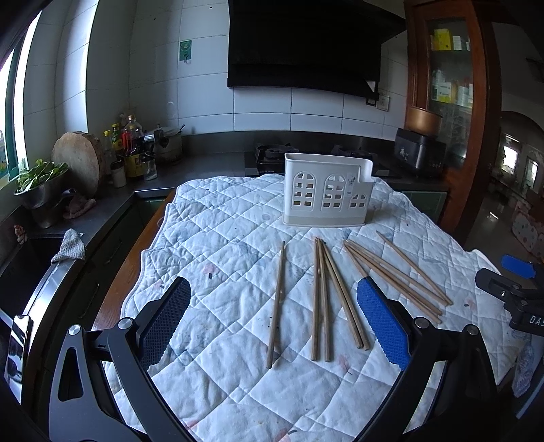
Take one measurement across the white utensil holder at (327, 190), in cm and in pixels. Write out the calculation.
True size: about 15.5 cm
Opposite edges: (327, 226), (329, 155)
Size in the image = sqrt((329 - 327)^2 + (226 - 155)^2) = 71 px
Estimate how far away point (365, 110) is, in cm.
112.2
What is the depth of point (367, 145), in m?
1.220
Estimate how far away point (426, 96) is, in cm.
92.4
